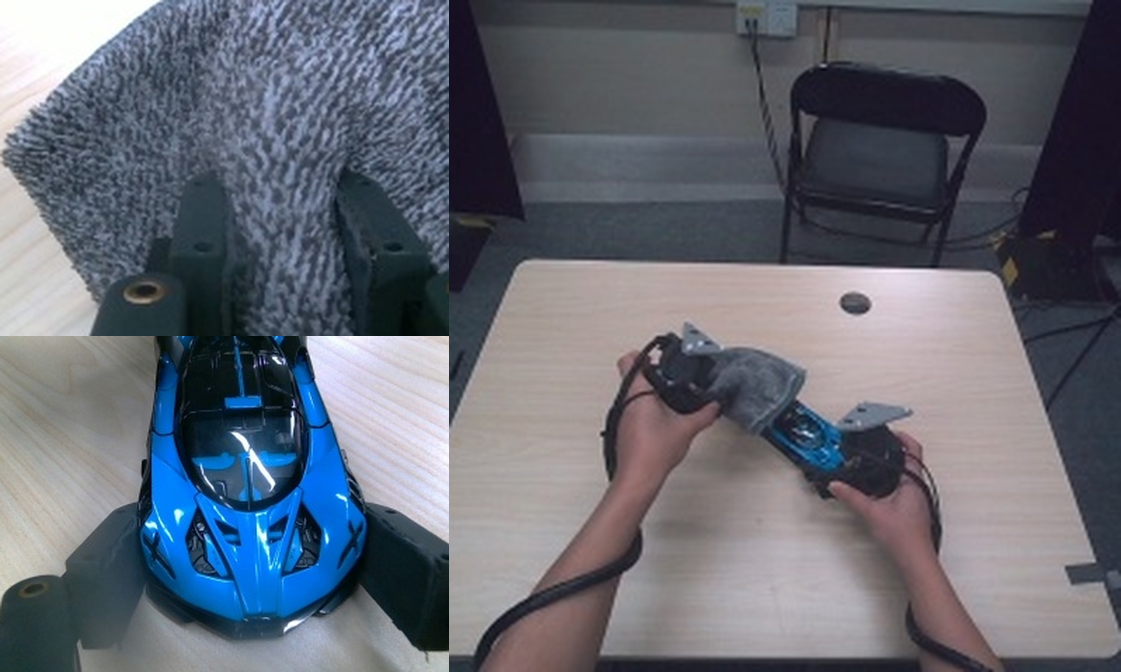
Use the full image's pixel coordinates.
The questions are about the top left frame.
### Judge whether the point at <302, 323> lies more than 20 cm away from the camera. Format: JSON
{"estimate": false}

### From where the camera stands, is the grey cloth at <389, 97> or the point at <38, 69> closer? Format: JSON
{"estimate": "grey cloth at <389, 97>"}

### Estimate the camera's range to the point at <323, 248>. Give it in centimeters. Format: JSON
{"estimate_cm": 8.4}

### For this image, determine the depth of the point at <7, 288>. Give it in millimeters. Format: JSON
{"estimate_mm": 196}

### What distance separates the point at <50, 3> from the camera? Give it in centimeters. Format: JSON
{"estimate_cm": 27.3}

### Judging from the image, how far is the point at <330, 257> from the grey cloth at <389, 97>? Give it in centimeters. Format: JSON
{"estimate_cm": 3.4}

